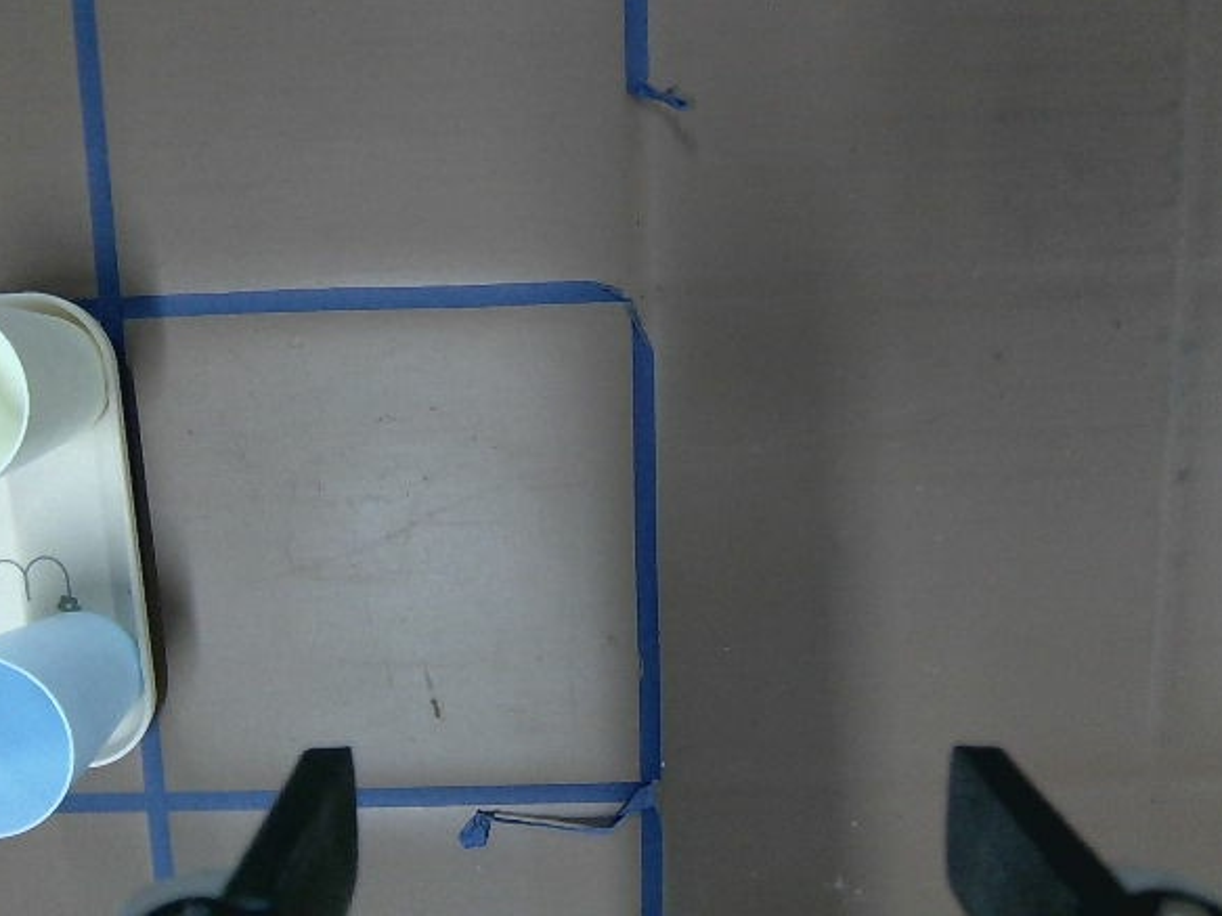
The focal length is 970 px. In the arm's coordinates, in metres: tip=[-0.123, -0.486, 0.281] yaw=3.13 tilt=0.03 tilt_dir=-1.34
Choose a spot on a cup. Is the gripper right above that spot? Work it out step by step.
Cup: at (15, 711)
Where the gripper would land: (622, 488)
Offset right in the image ≈ -0.277 m
Offset up in the image ≈ -0.095 m
Image right, in the arm's axes = (cos(yaw), sin(yaw)) = (cos(3.13), sin(3.13)) = (-1.000, 0.012)
Image up, in the arm's axes = (-sin(yaw), cos(yaw)) = (-0.012, -1.000)
Move = offset right × image right + offset up × image up = -0.277 × (-1.000, 0.012) + (-0.095) × (-0.012, -1.000) = (0.278, 0.092) m
Goal = tip + move = (-0.123, -0.486) + (0.278, 0.092) = (0.155, -0.394) m
Distance to move = √(0.278² + 0.092²) = 0.293 m
Lined up (within 0.02 m)? 0.293 ≥ 0.02, so no
